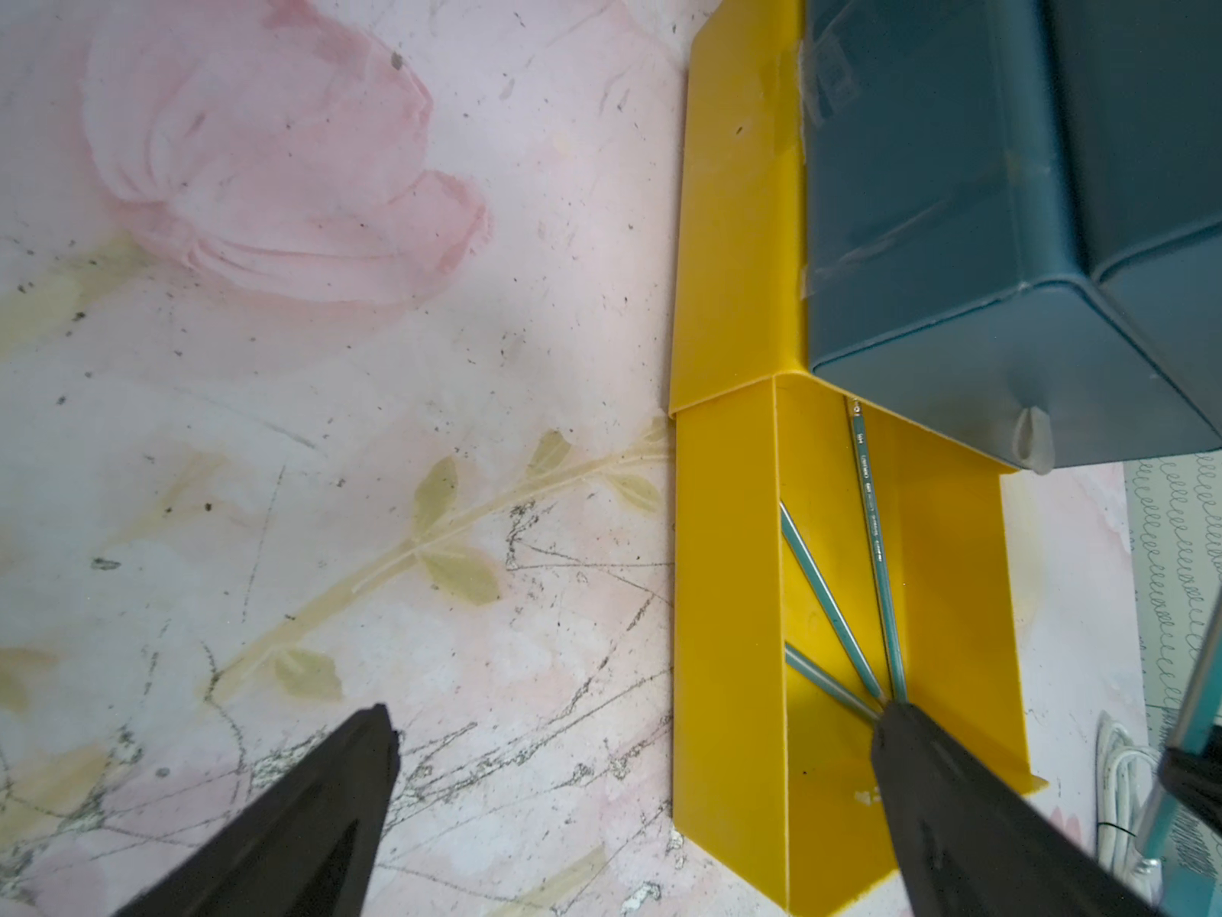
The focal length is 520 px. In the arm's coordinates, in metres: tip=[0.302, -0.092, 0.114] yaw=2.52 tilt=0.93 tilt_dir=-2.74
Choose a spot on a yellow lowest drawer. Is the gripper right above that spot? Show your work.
Yellow lowest drawer: at (776, 800)
Spot straight below the gripper: (470, 679)
Offset right in the image ≈ 0.083 m
Offset up in the image ≈ -0.034 m
Image right, in the arm's axes = (cos(yaw), sin(yaw)) = (cos(2.52), sin(2.52)) = (-0.813, 0.582)
Image up, in the arm's axes = (-sin(yaw), cos(yaw)) = (-0.582, -0.813)
Move = offset right · image right + offset up · image up = 0.083 · (-0.813, 0.582) + (-0.034) · (-0.582, -0.813) = (-0.048, 0.076) m
Target = tip + move = (0.302, -0.092) + (-0.048, 0.076) = (0.254, -0.016) m
Length of the move = √((-0.048)² + 0.076²) = 0.090 m
Lined up (within 0.02 m)? 0.090 ≥ 0.02, so no
